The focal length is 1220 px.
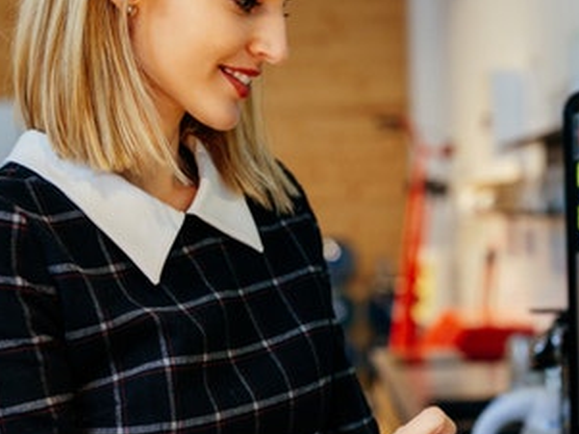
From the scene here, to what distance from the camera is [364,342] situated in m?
7.38

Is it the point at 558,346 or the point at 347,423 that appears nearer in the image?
the point at 347,423

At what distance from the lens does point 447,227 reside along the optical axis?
7093 mm

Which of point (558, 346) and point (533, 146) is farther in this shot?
point (533, 146)

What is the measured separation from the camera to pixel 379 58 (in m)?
7.64

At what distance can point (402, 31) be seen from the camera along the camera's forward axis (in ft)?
25.1

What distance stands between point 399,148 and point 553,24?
3680 mm

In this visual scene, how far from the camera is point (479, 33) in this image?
218 inches

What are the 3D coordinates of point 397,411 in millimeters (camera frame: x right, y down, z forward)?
(280, 508, 3140)

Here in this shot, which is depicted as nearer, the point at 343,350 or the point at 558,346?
the point at 343,350

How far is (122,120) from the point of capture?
114 centimetres

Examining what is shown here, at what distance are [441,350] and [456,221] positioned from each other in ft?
9.25

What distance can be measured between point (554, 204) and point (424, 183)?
1.23 m

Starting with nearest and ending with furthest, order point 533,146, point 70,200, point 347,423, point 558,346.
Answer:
1. point 70,200
2. point 347,423
3. point 558,346
4. point 533,146

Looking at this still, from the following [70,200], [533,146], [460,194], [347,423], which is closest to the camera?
[70,200]

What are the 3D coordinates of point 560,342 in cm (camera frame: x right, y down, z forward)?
(36, 17, 161)

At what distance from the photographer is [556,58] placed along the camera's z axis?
12.9 ft

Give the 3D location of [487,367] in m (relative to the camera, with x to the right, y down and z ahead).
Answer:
(0.59, 0.45, 3.58)

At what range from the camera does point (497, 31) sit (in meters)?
5.05

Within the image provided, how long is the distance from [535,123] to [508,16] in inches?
28.1

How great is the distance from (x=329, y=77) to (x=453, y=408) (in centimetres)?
499

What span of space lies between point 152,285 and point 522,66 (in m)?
3.59

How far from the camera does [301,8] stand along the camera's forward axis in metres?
7.44
